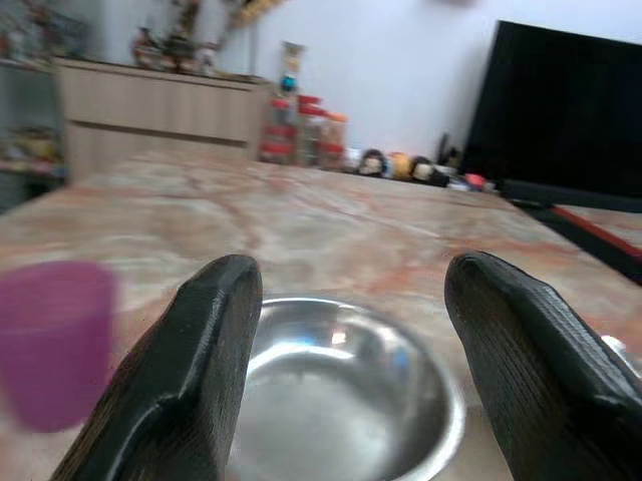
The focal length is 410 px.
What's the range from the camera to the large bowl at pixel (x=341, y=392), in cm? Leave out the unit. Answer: 28.9
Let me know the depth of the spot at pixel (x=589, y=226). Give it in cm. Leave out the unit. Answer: 91.5
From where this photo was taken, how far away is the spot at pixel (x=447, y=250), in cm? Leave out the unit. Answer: 60.6
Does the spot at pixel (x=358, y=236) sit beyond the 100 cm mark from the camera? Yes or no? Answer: No.
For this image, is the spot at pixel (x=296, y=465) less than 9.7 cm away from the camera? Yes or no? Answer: No.
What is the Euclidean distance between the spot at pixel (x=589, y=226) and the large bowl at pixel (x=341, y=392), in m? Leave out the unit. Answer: 0.868
